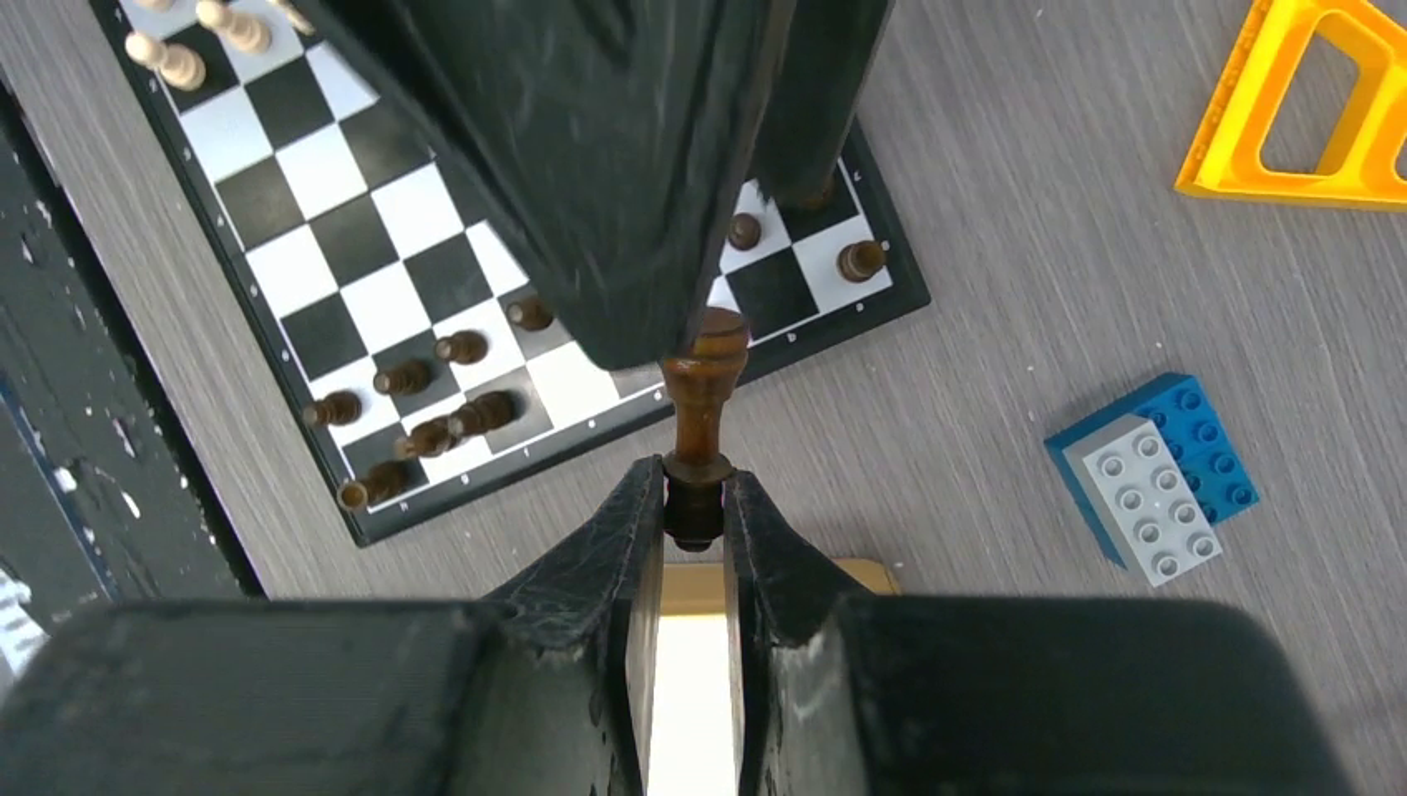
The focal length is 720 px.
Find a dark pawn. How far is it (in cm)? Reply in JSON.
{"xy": [334, 410], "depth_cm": 30.5}
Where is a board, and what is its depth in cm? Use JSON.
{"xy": [369, 264], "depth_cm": 31.4}
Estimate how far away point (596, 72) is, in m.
0.06
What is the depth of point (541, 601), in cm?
7.9
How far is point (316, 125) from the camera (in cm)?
30.8
